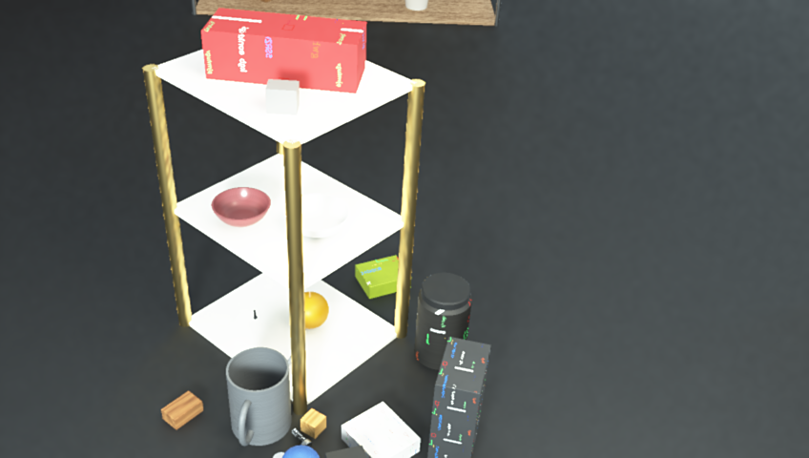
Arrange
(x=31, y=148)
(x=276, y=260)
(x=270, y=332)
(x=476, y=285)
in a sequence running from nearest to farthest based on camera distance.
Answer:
(x=276, y=260), (x=270, y=332), (x=476, y=285), (x=31, y=148)

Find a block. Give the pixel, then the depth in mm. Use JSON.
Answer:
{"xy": [182, 409], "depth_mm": 1251}

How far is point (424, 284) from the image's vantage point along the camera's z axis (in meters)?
1.319

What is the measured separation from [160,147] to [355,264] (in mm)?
478

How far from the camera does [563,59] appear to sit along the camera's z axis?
2343 mm

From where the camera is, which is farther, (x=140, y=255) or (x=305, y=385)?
(x=140, y=255)

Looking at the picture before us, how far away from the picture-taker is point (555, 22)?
2.551 meters

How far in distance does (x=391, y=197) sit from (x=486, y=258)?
263 millimetres

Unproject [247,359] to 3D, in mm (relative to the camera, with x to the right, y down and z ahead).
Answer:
(-227, 189, 1241)

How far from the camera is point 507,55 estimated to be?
7.691 ft

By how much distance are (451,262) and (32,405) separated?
745mm

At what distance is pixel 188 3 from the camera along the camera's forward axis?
2.527 m

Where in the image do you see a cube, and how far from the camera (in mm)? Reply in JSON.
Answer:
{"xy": [313, 423], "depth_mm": 1237}

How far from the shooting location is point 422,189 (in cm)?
179.1

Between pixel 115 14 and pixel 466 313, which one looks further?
pixel 115 14

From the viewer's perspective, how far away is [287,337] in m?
1.405

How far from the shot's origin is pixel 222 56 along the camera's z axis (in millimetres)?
1116

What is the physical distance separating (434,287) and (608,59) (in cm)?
128.9

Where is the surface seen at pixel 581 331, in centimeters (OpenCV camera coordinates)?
(30.2, 17.5, 146.2)
